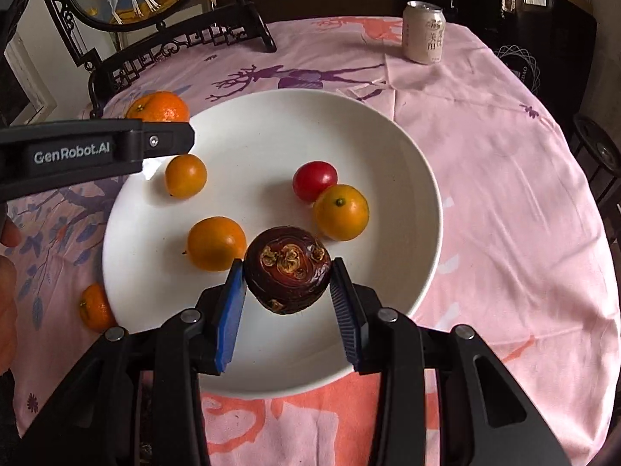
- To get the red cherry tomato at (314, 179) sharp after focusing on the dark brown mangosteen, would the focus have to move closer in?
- No.
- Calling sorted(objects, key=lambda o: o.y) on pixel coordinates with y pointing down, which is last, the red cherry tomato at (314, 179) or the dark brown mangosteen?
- The dark brown mangosteen.
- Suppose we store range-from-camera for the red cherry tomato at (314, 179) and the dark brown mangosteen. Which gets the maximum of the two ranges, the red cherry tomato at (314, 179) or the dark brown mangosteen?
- The red cherry tomato.
